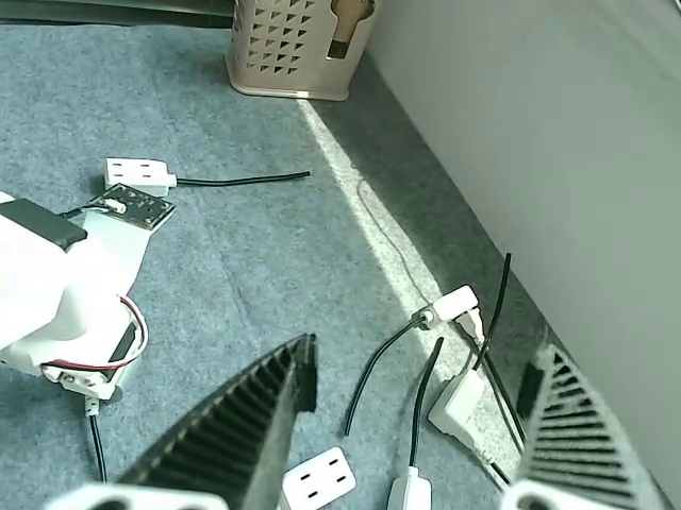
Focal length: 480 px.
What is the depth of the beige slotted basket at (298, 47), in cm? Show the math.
Actual span ≈ 14.4 cm
Opposite edges: (229, 50), (364, 50)
Span in pixels = 364 - 229 = 135 px
Depth = focal length · actual span / span in pixels = 480 · 14.4 / 135 = 51.2 cm
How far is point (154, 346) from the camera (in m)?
0.35
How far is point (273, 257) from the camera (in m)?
0.43
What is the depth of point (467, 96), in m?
0.52
